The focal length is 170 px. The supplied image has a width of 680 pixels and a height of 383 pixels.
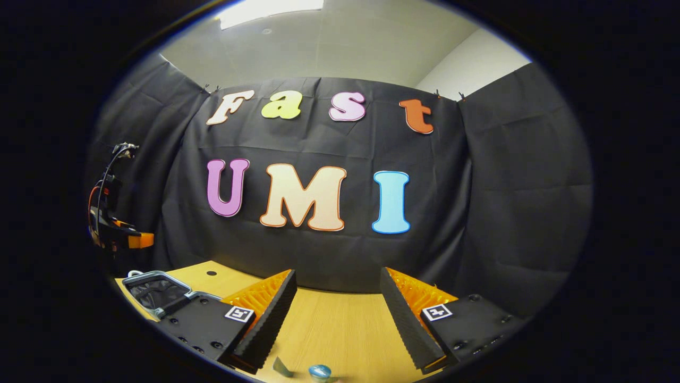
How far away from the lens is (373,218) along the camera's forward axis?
0.742m

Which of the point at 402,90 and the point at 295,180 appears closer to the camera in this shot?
the point at 295,180

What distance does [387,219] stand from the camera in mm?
740

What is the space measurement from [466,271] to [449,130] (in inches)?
37.13

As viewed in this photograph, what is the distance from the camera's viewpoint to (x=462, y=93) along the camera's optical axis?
816mm

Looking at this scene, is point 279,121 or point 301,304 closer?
point 301,304

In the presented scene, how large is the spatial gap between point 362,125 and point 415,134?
299mm

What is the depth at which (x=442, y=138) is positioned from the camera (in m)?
0.817

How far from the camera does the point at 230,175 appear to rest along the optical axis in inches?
28.76

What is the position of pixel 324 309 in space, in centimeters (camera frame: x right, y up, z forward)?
(-6.2, -50.9, 53.5)

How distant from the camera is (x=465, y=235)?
0.753 m

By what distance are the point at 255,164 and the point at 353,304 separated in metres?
0.856

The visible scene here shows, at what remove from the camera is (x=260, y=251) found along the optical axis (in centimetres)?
70.1

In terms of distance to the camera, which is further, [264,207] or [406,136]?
[406,136]

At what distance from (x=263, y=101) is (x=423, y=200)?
1.116 metres

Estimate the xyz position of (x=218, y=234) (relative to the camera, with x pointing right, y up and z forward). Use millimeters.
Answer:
(-624, -223, 700)

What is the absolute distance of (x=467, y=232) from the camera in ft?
2.434

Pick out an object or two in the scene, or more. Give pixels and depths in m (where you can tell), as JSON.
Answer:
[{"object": "suitcase", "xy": [154, 291]}, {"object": "wooden table", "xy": [340, 324], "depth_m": 0.443}]
